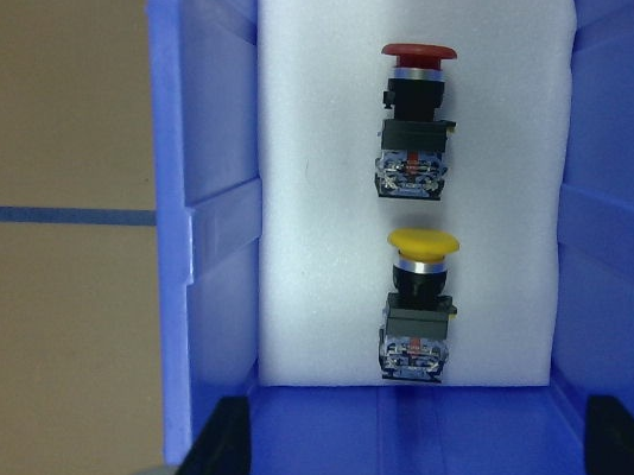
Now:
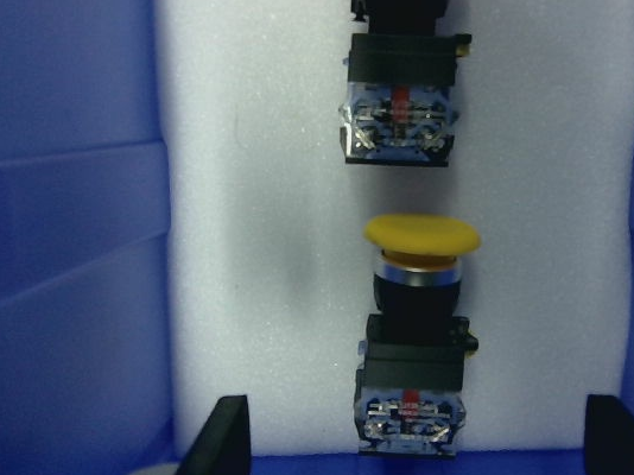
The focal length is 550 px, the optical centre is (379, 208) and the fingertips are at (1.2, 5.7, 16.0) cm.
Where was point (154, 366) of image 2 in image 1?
[249, 324]
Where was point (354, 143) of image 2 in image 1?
[384, 184]
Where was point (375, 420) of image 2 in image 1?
[392, 357]
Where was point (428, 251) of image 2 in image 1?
[426, 251]
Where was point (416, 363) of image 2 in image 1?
[418, 321]
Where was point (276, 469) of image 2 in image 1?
[324, 395]
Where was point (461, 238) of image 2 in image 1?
[447, 244]
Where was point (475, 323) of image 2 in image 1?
[457, 299]
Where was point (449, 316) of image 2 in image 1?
[439, 293]
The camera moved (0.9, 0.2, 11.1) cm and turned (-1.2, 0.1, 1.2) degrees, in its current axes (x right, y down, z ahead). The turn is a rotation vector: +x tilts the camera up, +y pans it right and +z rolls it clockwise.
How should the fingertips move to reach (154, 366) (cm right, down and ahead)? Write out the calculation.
In image 1: (249, 324)
Lens distortion: small
Corrected for the turn = (249, 324) rotated by (1.2, -0.1, -1.2) degrees = (251, 315)
Disparity in x = 251 - 154 = 97 px
Pixels from centre = 251 - 379 = -128 px
Depth = (focal length · move right - pixels from centre · move ahead) / disparity = (550 · 0.9 - (-128) · 11.1) / 97 = (495 - (-1420.8)) / 97 = 1915.8 / 97 = 19.8 cm
Right of the camera = (x - centre x) · depth / focal length = (154 - 379) · 19.8 / 550 = -8.1 cm
Down from the camera = (y - centre y) · depth / focal length = (366 - 208) · 19.8 / 550 = 5.7 cm
Offset = (right, down, depth) - fingertips = (-8.1, 5.7, 19.8) - (1.2, 5.7, 16.0) = (-9.3, 0.0, 3.8) cm
Between the fingers? no
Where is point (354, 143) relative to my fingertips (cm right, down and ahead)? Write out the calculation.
In image 1: (384, 184)
Lens distortion: small
Corrected for the turn = (384, 184) rotated by (1.2, -0.1, -1.2) degrees = (382, 172)
Disparity in y = 172 - 143 = 29 px
Pixels from centre = 172 - 208 = -36 px
Depth = (focal length · move down - pixels from centre · move ahead) / disparity = (550 · 0.2 - (-36) · 11.1) / 29 = (110 - (-399.6)) / 29 = 509.6 / 29 = 17.6 cm
Right of the camera = (x - centre x) · depth / focal length = (354 - 379) · 17.6 / 550 = -0.8 cm
Down from the camera = (y - centre y) · depth / focal length = (143 - 208) · 17.6 / 550 = -2.1 cm
Offset = (right, down, depth) - fingertips = (-0.8, -2.1, 17.6) - (1.2, 5.7, 16.0) = (-2.0, -7.8, 1.6) cm
Between the fingers? no
